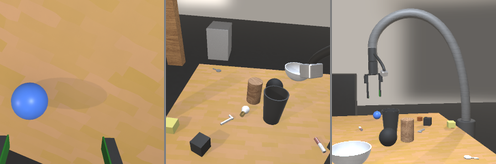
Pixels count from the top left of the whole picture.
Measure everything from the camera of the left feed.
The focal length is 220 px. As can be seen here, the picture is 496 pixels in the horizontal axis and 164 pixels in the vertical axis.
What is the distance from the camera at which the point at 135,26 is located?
24.3cm

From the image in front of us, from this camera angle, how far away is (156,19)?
24.1 centimetres

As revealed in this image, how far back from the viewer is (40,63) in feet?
0.840

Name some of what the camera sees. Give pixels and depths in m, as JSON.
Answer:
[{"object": "ball", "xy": [29, 101], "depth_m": 0.233}]

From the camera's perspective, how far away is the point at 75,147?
31.7cm

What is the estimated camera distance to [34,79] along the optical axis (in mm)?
265

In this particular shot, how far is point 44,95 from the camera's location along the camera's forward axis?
247 millimetres

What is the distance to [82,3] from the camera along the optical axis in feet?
0.749
